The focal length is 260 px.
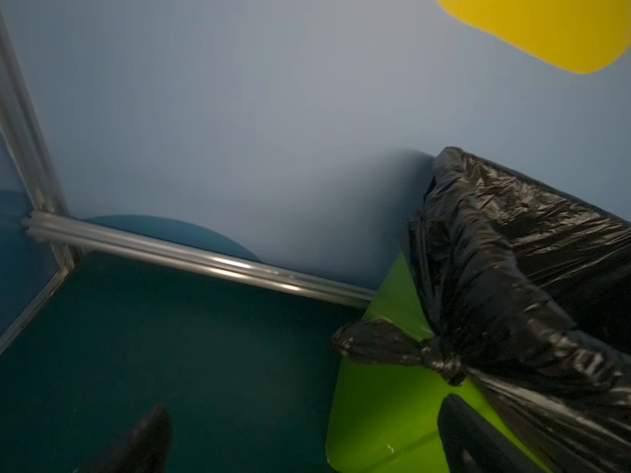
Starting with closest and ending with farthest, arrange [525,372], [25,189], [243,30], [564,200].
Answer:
1. [525,372]
2. [243,30]
3. [564,200]
4. [25,189]

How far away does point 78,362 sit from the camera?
0.359m

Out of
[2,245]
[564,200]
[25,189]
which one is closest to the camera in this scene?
[564,200]

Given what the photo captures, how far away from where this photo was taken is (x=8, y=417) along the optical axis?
29.3cm

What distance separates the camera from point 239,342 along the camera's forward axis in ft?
1.519

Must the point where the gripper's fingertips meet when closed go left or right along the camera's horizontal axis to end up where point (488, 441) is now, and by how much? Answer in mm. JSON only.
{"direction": "right", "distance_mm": 51}

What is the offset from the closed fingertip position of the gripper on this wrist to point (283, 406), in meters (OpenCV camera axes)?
(-0.046, 0.200, 0.321)

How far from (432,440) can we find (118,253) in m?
0.513

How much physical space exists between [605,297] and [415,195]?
0.845ft

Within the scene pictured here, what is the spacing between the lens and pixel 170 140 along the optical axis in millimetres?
389

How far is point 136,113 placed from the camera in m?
0.364

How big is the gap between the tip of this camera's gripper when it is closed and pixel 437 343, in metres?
0.125

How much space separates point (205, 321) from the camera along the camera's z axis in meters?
0.467

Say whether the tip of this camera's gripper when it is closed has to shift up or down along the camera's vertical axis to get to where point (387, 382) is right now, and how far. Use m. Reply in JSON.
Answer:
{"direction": "down", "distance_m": 0.090}

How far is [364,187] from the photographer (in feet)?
1.446

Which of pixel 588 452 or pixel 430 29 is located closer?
pixel 588 452

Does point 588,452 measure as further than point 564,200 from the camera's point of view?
No

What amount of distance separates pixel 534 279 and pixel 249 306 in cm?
47.0

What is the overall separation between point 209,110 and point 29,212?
0.344m

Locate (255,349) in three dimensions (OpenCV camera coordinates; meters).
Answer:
(-0.109, 0.193, 0.462)

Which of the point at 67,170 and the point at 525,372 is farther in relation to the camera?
the point at 67,170

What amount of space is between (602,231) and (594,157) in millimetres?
139

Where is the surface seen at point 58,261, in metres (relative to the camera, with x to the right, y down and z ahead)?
(-0.482, 0.044, 0.467)

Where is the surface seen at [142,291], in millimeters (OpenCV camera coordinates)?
(-320, 97, 467)

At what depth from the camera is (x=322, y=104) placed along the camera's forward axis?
367 millimetres

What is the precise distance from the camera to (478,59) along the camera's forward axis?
34.6 centimetres

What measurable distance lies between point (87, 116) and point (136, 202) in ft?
0.435
